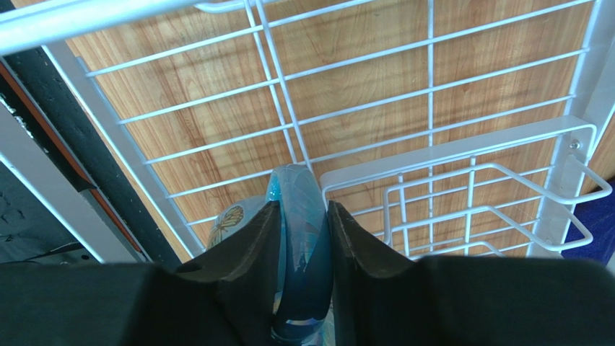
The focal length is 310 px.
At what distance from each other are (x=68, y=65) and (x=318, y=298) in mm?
146

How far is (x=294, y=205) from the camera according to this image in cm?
12.8

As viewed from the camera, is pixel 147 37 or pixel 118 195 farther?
pixel 118 195

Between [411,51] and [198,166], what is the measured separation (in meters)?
0.17

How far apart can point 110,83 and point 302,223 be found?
16.1 cm

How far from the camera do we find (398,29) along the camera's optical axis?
19.6 cm

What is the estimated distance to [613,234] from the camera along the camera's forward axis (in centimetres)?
31.0

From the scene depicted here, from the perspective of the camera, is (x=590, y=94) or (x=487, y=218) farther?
(x=487, y=218)

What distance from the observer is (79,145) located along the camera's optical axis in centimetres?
23.6

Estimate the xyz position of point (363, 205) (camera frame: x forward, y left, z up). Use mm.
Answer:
(274, -52, -30)

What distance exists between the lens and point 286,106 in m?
0.22

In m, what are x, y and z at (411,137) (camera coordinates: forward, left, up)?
(0.240, -0.083, 0.026)

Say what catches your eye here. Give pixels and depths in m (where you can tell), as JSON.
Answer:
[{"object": "blue-handled mug", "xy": [295, 205], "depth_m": 0.128}, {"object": "dish rack", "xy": [431, 144]}]

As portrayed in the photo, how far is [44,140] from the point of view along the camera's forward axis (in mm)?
216

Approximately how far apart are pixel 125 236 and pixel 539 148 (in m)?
0.37

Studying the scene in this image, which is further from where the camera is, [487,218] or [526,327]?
[487,218]

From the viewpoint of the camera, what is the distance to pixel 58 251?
263 mm

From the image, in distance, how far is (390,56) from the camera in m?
0.20
